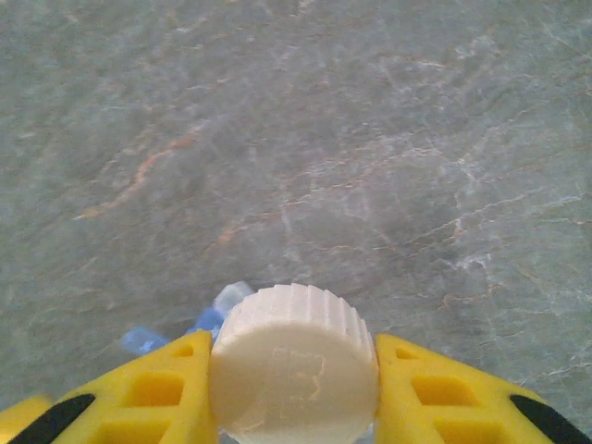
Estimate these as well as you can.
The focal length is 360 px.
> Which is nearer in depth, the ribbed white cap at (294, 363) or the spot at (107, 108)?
the ribbed white cap at (294, 363)
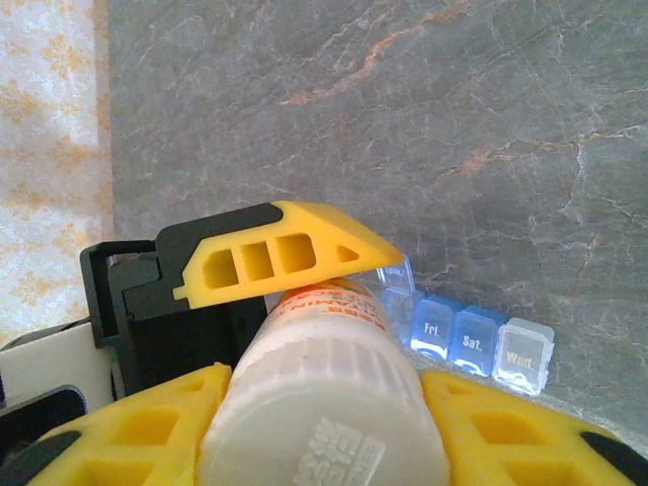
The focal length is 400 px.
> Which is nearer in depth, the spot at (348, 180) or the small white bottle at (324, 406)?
the small white bottle at (324, 406)
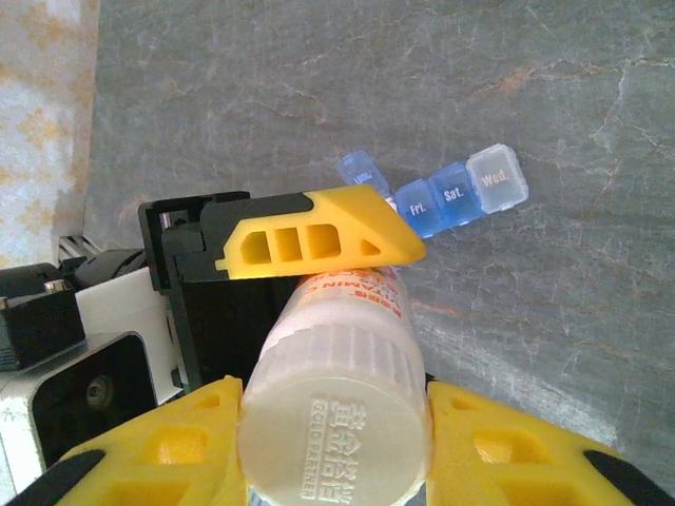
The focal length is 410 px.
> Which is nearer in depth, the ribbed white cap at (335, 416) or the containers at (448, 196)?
the ribbed white cap
